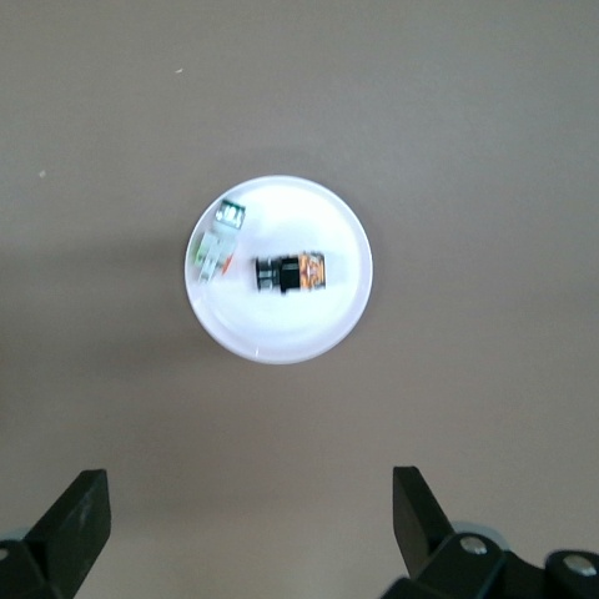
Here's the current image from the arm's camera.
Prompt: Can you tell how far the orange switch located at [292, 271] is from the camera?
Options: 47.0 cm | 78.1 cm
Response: 47.0 cm

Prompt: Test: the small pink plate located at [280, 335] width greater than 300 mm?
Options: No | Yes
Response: No

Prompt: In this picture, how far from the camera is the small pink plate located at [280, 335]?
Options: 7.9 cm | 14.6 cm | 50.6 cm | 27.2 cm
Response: 50.6 cm

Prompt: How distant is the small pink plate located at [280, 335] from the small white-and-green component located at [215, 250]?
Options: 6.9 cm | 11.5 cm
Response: 11.5 cm

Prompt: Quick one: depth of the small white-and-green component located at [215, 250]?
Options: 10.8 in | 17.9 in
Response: 17.9 in

